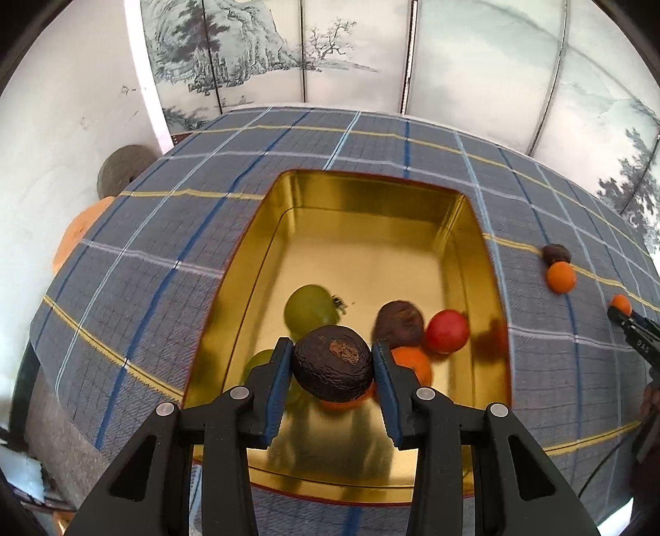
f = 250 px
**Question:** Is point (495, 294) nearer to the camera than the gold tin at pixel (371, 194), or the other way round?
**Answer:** Point (495, 294).

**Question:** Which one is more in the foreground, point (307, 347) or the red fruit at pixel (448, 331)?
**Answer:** Point (307, 347).

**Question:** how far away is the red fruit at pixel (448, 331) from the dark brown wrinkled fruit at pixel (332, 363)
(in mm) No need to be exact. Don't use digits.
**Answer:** Ninety millimetres.

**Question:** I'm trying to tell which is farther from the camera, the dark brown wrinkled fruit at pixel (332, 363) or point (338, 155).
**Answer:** Point (338, 155).

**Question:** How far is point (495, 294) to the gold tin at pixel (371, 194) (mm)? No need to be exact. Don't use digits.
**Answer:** One hundred forty-one millimetres.

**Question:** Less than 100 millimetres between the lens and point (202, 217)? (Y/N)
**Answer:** N.

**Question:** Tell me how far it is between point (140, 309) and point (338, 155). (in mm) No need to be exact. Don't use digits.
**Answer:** Three hundred ten millimetres.

